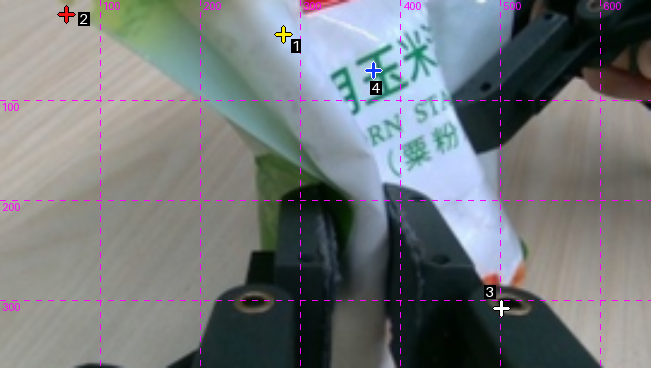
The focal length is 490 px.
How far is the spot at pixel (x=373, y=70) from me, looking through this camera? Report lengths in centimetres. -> 10.0 cm
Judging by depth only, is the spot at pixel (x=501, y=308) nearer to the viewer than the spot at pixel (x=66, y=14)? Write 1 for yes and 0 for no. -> 1
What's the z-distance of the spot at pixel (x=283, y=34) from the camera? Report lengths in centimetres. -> 8.1 cm
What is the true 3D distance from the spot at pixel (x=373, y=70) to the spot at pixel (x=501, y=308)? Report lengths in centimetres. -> 5.4 cm
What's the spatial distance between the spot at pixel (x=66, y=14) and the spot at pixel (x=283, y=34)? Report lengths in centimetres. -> 28.5 cm
